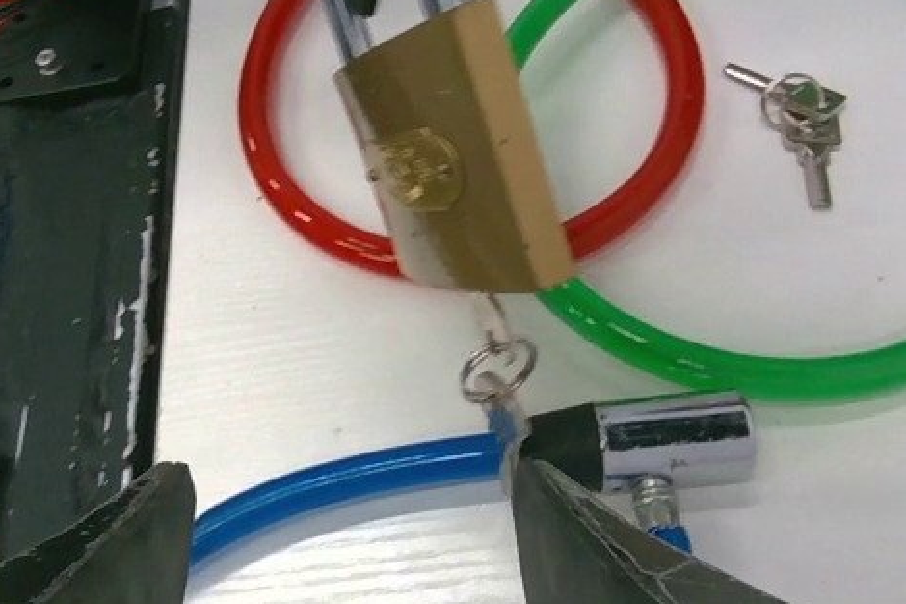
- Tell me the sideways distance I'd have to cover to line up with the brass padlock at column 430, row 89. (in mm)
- right 14 mm
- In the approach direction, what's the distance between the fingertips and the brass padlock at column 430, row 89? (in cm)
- 5.2 cm
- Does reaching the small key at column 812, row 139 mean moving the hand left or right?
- right
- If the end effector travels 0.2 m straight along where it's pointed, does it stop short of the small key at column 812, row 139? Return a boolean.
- false
